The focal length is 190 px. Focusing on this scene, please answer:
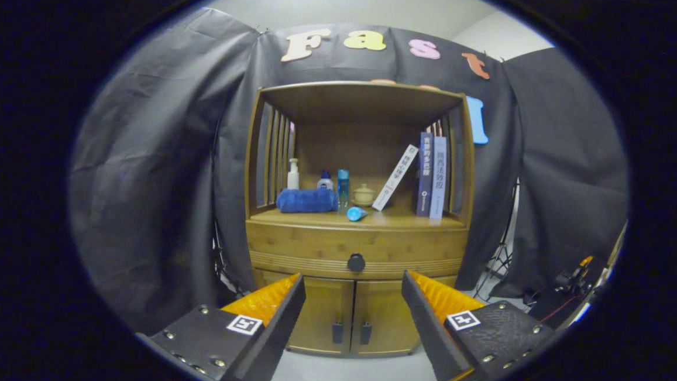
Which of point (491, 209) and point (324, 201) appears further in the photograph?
point (491, 209)

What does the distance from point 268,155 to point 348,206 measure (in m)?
0.316

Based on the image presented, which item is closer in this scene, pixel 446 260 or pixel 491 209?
pixel 446 260

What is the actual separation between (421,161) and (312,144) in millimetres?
438

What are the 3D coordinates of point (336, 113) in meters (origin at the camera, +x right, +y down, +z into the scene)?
(-0.013, -0.310, 0.628)

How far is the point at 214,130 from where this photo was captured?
69.3cm

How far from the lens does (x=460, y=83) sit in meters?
0.733

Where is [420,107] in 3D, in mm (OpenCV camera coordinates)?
(246, -302, 506)

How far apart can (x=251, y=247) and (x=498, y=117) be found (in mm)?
1326

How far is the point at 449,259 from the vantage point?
0.383 meters

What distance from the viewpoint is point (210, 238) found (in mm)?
668

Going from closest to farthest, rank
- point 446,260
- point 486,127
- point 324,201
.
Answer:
1. point 446,260
2. point 324,201
3. point 486,127

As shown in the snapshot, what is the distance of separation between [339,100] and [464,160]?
39.8 centimetres

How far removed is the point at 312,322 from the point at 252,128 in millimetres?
625

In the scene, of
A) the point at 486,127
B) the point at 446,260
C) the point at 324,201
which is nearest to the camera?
the point at 446,260

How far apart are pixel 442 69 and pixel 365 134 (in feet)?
2.248

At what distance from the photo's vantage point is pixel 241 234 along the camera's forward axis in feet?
2.533

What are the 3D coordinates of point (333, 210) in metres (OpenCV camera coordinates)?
(-0.016, 0.068, 0.552)

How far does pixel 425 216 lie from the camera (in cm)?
49.1

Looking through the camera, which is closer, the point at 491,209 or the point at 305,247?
the point at 305,247

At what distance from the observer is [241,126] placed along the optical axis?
29.41 inches

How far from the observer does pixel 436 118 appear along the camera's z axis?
0.572m

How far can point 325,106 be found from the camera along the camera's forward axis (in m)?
0.560
